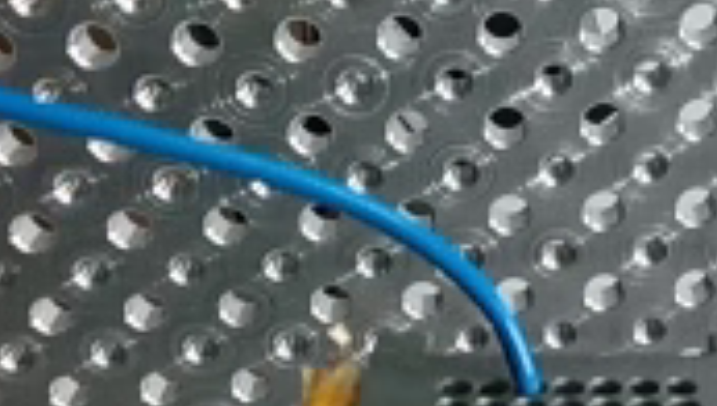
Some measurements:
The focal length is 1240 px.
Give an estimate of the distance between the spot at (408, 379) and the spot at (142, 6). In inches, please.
5.9

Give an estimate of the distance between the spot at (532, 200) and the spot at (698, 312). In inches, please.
1.8

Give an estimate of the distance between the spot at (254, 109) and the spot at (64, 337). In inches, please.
2.8

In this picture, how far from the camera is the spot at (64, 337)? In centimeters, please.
28.8

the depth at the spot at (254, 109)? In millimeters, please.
261

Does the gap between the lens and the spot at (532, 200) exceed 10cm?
Yes

